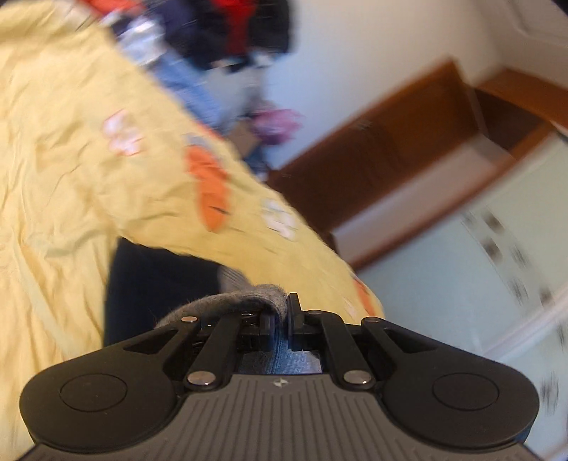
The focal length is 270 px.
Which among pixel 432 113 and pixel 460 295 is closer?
pixel 460 295

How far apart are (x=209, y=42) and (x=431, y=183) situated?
218.3cm

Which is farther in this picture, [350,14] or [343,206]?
[343,206]

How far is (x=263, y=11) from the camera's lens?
44.55 inches

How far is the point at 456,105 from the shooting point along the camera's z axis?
1.854 meters

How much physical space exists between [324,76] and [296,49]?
1.011 ft

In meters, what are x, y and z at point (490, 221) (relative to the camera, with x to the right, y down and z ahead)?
(1.084, -0.073, 1.059)

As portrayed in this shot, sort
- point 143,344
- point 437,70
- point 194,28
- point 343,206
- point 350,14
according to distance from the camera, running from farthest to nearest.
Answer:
point 343,206 → point 437,70 → point 350,14 → point 194,28 → point 143,344

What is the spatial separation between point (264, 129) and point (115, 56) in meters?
1.525

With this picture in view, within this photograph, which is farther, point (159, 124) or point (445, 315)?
point (445, 315)

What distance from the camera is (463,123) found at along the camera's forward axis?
1955mm

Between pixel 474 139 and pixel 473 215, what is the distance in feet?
5.106

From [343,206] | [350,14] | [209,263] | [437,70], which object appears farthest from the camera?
[343,206]

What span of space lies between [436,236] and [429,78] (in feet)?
4.849

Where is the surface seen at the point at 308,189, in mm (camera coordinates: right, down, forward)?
(254, -430, 2410)

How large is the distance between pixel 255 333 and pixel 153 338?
38mm

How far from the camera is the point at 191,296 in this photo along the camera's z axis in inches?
10.03

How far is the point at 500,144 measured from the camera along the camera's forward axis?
1804mm

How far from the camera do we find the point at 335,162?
225.5cm

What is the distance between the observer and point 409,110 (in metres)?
1.922

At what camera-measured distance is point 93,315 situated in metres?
0.157

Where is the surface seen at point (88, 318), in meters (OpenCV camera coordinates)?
(-0.143, 0.061, 0.153)

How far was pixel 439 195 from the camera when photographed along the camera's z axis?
206.7 cm
